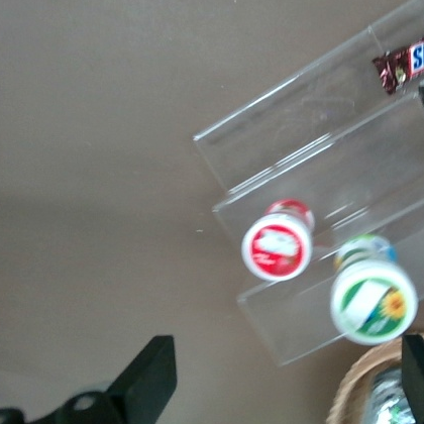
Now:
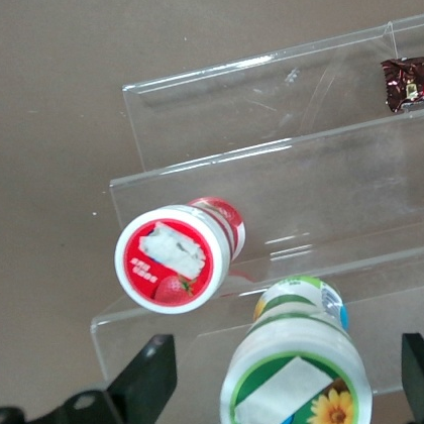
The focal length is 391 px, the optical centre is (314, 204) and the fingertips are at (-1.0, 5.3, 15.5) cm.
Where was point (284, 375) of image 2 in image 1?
[363, 291]
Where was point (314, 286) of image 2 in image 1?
[367, 239]
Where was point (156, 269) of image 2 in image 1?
[271, 256]
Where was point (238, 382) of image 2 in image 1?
[340, 300]
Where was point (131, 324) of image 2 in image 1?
[263, 293]
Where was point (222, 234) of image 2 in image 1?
[303, 224]
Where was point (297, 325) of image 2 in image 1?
[362, 264]
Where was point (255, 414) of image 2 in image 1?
[355, 313]
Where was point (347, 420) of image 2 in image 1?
[402, 305]
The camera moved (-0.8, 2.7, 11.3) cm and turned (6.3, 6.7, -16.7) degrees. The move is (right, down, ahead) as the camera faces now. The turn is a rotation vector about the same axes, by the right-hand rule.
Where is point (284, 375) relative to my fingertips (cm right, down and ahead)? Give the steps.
Same point in image 1: (363, 291)
Lens distortion: small
Corrected for the turn = (363, 291) rotated by (-6.3, -6.7, 16.7) degrees = (284, 341)
Shift in y = 341 - 375 = -34 px
Pixels from centre = 341 - 204 = 137 px
Depth = (focal length * move down - pixels from centre * move ahead) / shift = (391 * 2.7 - 137 * 11.3) / (-34) = (1055.7 - 1548.1) / (-34) = -492.4 / (-34) = 14.5 cm
Right of the camera = (x - centre x) * depth / focal length = (284 - 314) * 14.5 / 391 = -1.1 cm
Down from the camera = (y - centre y) * depth / focal length = (375 - 204) * 14.5 / 391 = 6.3 cm
Offset = (right, down, depth) - fingertips = (-1.1, 6.3, 14.5) - (-1.0, 5.3, 15.5) = (-0.1, 1.0, -1.0) cm
Between the fingers? yes
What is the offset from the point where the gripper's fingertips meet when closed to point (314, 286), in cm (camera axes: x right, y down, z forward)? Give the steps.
Same point in image 1: (367, 239)
Lens distortion: small, but there's too little parallax to triangulate reliably
Estimated depth: about 20.4 cm
Right of the camera = (x - centre x) * depth / focal length = (314 - 314) * 20.4 / 391 = 0.0 cm
Down from the camera = (y - centre y) * depth / focal length = (286 - 204) * 20.4 / 391 = 4.3 cm
Offset = (right, down, depth) - fingertips = (0.0, 4.3, 20.4) - (-1.0, 5.3, 15.5) = (1.0, -1.0, 4.9) cm
Between the fingers? no
